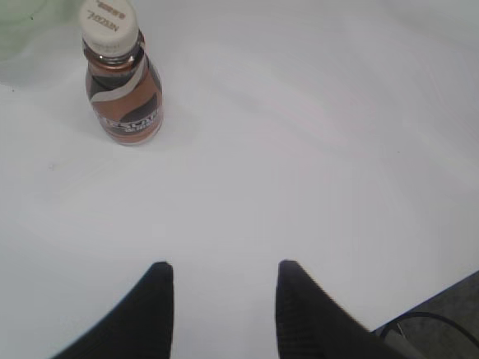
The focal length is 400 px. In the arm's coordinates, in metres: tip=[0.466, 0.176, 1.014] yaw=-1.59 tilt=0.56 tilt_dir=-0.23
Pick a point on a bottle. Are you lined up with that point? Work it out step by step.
Bottle: pixel (123, 84)
Going straight down, the gripper lands at: (186, 268)
Offset right in the image ≈ -0.050 m
Offset up in the image ≈ 0.125 m
Image right, in the arm's axes = (cos(yaw), sin(yaw)) = (cos(-1.59), sin(-1.59)) = (-0.019, -1.000)
Image up, in the arm's axes = (-sin(yaw), cos(yaw)) = (1.000, -0.019)
Move = offset right × image right + offset up × image up = -0.050 × (-0.019, -1.000) + 0.125 × (1.000, -0.019) = (0.126, 0.048) m
Target = tip + move = (0.466, 0.176) + (0.126, 0.048) = (0.592, 0.224) m
Distance to move = √(0.126² + 0.048²) = 0.135 m
Lined up (within 0.02 m)? 0.135 ≥ 0.02, so no
